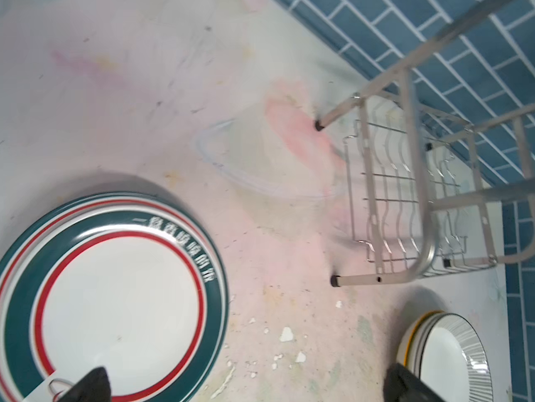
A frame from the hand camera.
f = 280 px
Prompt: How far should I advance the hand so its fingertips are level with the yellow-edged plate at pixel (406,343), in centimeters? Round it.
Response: about 22 cm

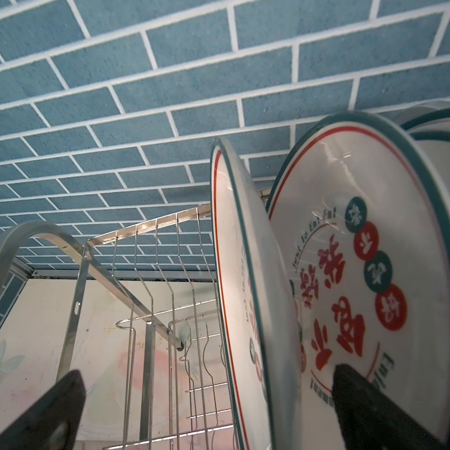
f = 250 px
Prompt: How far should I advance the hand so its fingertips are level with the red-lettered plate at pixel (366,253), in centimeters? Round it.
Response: about 5 cm

